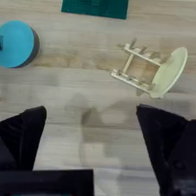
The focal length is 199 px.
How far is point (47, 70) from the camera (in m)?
0.478
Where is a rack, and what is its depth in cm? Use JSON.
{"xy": [137, 68], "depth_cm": 46.8}
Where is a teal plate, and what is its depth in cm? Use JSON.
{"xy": [15, 44], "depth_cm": 46.7}
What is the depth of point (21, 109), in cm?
47.0
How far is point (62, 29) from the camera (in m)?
0.488
